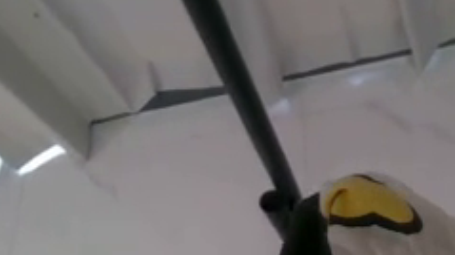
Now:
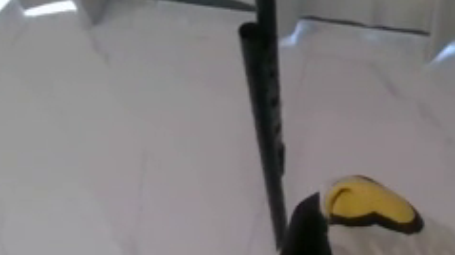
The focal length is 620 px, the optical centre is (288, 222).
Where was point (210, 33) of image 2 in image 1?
[200, 129]
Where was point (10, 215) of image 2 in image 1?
out of view
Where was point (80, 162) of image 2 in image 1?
out of view
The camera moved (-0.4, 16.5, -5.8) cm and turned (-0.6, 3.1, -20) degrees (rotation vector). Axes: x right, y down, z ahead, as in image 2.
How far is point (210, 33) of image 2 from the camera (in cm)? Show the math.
Match in image 1: (200, 129)
Lens distortion: small
Without the rotation = (200, 129) rotated by (0.6, -3.1, 20) degrees = (205, 91)
Shift in y = 91 - 33 = 58 px
Pixels from centre = 91 - 222 = -131 px
Depth = (focal length * move down - pixels from centre * move ahead) / shift = (620 * 16.5 - (-131) * (-5.8)) / 58 = (10230 - 759.8) / 58 = 9470.2 / 58 = 163.3 cm
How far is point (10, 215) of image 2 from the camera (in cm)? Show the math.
Match in image 1: out of view, so can't triangulate
Estimated depth ~ 140.4 cm
